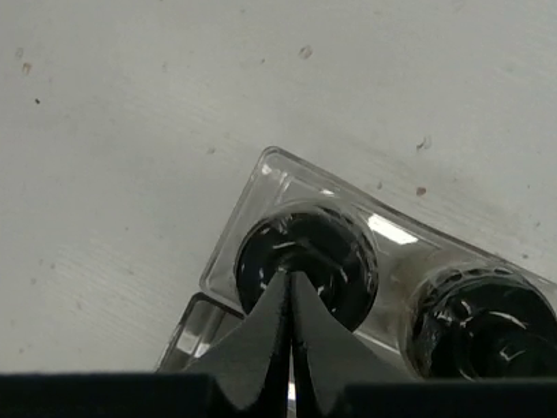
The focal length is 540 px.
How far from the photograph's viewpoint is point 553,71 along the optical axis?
0.304 m

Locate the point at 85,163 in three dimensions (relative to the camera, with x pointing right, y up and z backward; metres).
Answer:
(-0.121, 0.029, -0.341)

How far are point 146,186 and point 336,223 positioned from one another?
0.596 feet

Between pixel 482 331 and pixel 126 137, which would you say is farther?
pixel 126 137

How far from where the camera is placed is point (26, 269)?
0.346 m

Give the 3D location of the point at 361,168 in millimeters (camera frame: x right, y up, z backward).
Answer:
(49, 24, -319)

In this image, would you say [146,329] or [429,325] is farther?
[146,329]

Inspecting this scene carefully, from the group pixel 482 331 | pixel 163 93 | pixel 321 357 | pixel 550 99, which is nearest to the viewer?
pixel 321 357

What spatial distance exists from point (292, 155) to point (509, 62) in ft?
0.453

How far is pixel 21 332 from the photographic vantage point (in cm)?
34.7

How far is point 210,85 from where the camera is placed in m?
0.331

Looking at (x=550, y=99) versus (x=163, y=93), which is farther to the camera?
(x=163, y=93)

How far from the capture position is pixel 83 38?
0.341 m

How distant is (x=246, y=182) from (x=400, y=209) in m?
0.094

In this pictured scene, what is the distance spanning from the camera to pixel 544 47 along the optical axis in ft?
1.000

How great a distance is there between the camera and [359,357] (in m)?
0.087

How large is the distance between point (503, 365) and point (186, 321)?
153 millimetres

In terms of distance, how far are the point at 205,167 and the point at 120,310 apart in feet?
0.342

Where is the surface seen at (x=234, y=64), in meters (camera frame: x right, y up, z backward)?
(-0.027, 0.088, -0.329)

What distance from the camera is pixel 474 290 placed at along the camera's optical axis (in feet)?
0.661

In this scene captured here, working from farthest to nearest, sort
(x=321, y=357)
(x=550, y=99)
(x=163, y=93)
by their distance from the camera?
1. (x=163, y=93)
2. (x=550, y=99)
3. (x=321, y=357)

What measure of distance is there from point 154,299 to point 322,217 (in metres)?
0.181

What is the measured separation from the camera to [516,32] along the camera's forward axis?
0.307 metres
